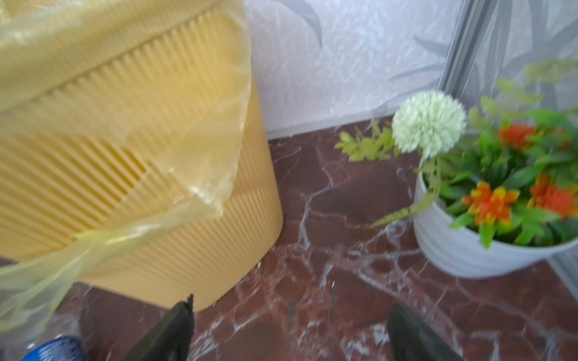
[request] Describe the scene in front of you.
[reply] A yellowish ribbed bin with a plastic liner hanging over its side stands on the left, on a dark reddish-brown surface with pale marble-like veins. On the right is a white pot holding green leaves, orange-red flowers and a round white bloom. Behind them is a pale patterned wall, and part of a blue and silvery object shows at the lower left.
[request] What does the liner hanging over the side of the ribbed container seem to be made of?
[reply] It seems to be made of thin, translucent plastic.
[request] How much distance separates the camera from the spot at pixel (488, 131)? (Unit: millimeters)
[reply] 212
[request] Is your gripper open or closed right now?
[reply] It looks open, with a wide gap between the two dark fingertips at the bottom of the view.
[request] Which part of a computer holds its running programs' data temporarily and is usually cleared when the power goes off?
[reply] RAM
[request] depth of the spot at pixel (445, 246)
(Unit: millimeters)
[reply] 237
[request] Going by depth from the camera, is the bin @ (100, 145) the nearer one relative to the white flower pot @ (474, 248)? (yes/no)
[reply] yes
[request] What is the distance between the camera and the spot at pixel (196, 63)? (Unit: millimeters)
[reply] 137
